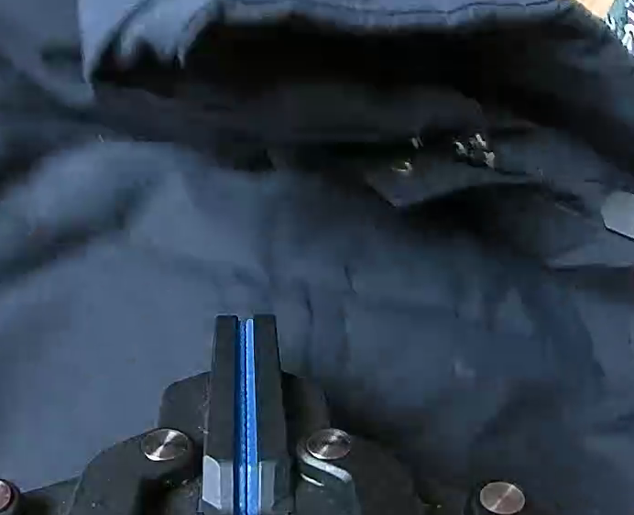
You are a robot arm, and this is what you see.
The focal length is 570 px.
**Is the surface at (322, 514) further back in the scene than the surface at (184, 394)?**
No.

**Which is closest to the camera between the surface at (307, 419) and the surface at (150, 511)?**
surface at (150, 511)

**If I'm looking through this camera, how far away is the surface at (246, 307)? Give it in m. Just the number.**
0.140

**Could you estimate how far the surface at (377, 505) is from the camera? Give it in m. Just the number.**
0.071

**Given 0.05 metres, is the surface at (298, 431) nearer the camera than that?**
No.

